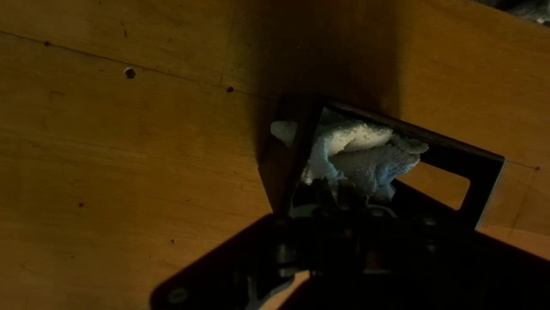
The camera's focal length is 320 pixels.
[request] Camera-wise, the spot at (400, 15) or the pale grey-white cloth @ (365, 161), which is closer?
[reply] The pale grey-white cloth @ (365, 161).
[request] quick q: the spot at (242, 90) under 0.6 m from the cam?
[reply] Yes.
[request] How far does the camera sit from the black lattice-sided box @ (483, 194)? No need to be exact.
[reply] 0.21 m.
[request] Next: the spot at (335, 61) or the spot at (536, 172), which is closer to the camera?
[reply] The spot at (335, 61).
